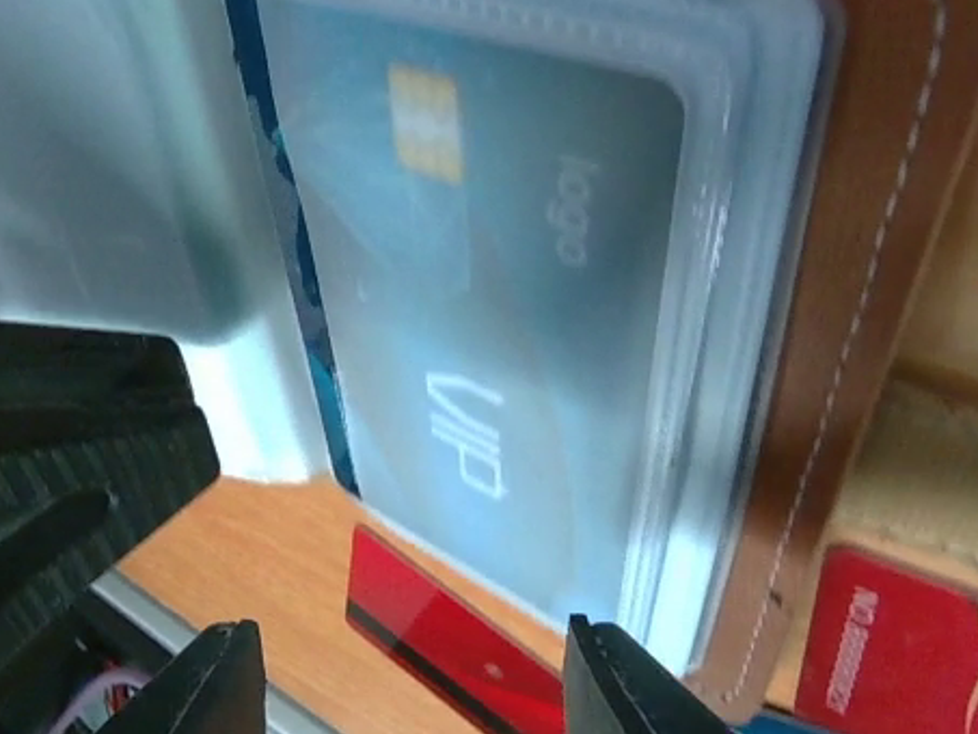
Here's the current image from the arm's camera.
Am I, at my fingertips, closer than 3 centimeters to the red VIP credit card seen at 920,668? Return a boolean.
False
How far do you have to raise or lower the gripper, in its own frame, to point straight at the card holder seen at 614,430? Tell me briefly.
You'd move 2.4 centimeters up.
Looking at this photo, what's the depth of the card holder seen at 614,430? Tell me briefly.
Around 9.5 centimeters.
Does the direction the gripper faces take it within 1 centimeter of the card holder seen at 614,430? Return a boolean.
False
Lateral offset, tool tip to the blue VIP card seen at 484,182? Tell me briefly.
Approximately 0.7 centimeters right.
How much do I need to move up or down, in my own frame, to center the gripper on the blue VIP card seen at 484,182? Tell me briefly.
Roughly 5.1 centimeters up.
